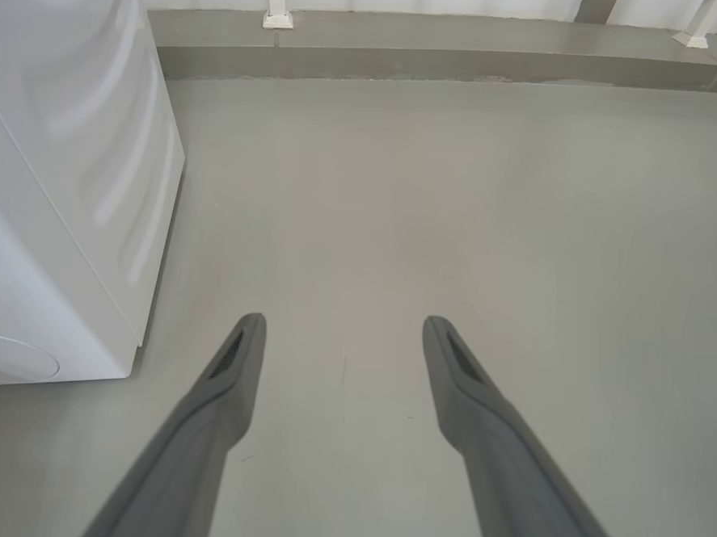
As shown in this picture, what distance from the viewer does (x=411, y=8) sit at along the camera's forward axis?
39.06 inches

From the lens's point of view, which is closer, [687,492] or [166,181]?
[687,492]

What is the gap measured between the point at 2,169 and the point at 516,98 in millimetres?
931

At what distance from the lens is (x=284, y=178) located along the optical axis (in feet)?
2.173

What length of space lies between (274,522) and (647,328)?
1.633ft

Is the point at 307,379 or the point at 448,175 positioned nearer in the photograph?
the point at 307,379

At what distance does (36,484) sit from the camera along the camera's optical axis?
1.152 feet

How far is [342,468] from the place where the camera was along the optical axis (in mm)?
383

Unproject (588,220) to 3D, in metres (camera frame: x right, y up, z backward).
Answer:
(0.364, 0.076, -0.649)

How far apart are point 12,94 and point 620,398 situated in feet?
2.030

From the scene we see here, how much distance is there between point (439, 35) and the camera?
91.3 centimetres

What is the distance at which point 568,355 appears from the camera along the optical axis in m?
0.485

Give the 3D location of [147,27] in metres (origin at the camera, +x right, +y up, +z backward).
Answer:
(-0.276, 0.317, -0.484)

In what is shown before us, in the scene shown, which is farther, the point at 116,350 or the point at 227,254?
the point at 227,254

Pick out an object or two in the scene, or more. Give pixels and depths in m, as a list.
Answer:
- low kerb [461, 52]: 0.873 m

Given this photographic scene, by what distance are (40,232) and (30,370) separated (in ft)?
0.593

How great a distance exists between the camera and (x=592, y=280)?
0.569 metres

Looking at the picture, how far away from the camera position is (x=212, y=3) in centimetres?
87.7
